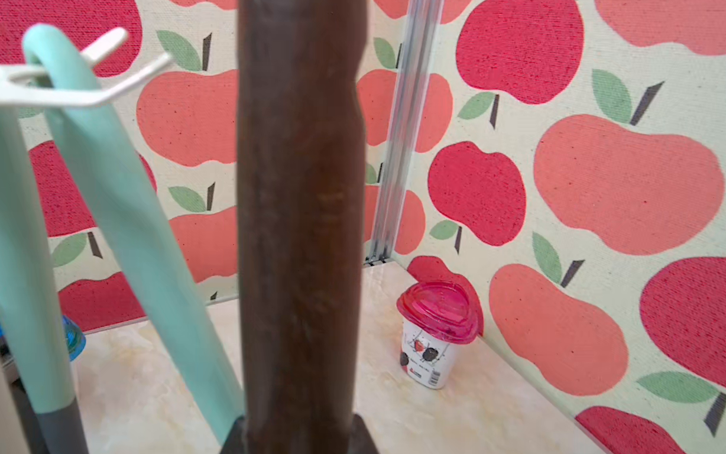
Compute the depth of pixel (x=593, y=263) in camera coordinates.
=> Roughly 54.6 cm
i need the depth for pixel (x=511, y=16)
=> Roughly 57.6 cm
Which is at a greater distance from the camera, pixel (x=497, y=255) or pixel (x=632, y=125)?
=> Pixel (x=497, y=255)
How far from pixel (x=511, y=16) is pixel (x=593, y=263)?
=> Roughly 31.9 cm
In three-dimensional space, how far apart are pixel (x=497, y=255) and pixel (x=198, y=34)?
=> Roughly 52.3 cm
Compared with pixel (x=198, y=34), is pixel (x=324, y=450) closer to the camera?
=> Yes
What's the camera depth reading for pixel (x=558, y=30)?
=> Roughly 53.5 cm
